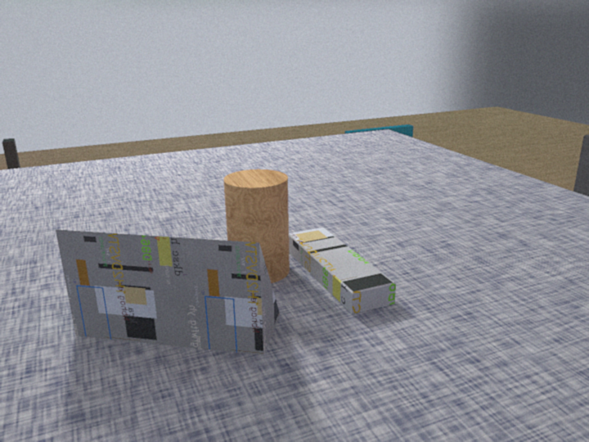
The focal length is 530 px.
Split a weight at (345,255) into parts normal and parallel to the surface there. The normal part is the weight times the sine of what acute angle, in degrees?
90
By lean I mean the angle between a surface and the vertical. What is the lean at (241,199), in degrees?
0
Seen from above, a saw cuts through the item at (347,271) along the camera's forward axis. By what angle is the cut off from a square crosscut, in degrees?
67
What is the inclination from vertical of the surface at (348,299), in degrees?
0
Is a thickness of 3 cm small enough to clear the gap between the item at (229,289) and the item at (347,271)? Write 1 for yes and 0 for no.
1
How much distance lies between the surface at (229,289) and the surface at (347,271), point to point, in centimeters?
10
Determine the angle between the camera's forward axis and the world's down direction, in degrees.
69
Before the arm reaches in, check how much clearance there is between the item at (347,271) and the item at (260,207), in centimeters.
1
